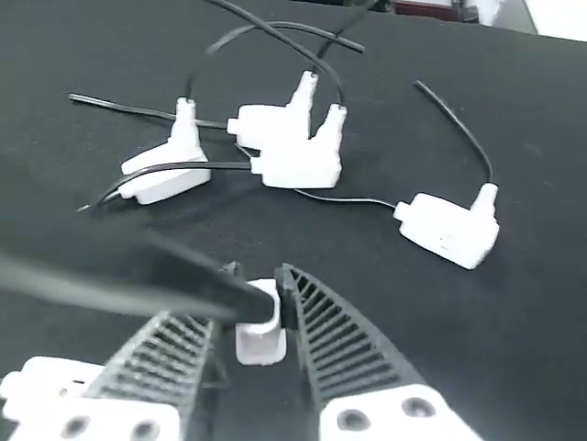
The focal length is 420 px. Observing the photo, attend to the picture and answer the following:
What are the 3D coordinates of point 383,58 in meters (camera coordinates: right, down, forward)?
(0.081, -0.131, 0.354)

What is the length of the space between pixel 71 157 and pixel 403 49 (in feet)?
0.913

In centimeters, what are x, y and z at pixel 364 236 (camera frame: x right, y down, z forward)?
(4.8, 1.4, 26.0)

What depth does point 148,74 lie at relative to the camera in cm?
33.9

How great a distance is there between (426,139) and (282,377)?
0.195 m

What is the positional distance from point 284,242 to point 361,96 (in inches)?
5.68

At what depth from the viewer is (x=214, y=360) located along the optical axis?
3.66 inches

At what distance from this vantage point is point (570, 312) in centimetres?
23.5

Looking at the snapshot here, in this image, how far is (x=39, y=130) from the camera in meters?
0.306

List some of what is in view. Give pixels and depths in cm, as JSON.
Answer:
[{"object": "small white plug", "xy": [261, 343], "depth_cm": 11.6}]

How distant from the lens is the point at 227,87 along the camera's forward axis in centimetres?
33.3

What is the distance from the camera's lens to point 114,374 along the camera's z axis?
8.5 cm

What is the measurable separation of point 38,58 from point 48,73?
0.077 feet

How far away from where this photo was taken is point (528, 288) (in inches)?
9.55

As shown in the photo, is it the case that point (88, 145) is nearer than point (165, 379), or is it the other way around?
point (165, 379)

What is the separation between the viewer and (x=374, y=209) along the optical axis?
27.1 cm

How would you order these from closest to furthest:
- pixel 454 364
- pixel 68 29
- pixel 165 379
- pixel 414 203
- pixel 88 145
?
pixel 165 379 → pixel 454 364 → pixel 414 203 → pixel 88 145 → pixel 68 29

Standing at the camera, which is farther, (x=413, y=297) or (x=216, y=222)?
(x=216, y=222)
